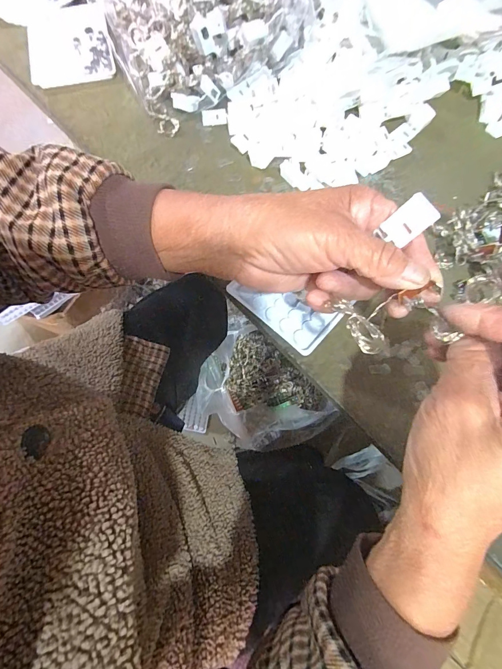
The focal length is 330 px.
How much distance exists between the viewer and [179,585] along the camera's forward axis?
1.050ft

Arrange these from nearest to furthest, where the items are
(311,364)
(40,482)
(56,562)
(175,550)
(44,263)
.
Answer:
(56,562) → (40,482) → (44,263) → (311,364) → (175,550)

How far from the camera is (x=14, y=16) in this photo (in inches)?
16.63

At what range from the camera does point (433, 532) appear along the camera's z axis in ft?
0.52

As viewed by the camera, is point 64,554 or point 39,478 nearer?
point 64,554

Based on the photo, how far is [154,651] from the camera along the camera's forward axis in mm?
304

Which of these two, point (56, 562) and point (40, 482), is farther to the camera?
point (40, 482)

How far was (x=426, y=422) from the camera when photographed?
0.17 meters

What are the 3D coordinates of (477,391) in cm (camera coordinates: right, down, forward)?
(10.7, 2.7, 15.6)

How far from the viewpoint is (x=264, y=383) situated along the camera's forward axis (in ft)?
2.75

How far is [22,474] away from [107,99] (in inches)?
16.16

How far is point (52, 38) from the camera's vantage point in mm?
409

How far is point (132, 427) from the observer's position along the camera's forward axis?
14.18 inches

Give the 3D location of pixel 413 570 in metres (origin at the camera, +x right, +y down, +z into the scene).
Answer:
(0.082, 0.119, 0.166)

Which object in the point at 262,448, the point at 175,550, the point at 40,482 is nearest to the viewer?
the point at 40,482

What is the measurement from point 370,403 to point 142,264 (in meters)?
0.21

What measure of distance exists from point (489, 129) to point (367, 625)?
1.546 ft

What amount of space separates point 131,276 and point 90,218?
57 millimetres

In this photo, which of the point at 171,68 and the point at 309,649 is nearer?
the point at 309,649

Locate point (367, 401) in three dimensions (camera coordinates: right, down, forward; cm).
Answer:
(9.6, 5.5, 27.0)

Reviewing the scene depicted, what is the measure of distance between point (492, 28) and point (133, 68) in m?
0.41

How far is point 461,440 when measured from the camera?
152 mm

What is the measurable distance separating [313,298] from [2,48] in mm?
525
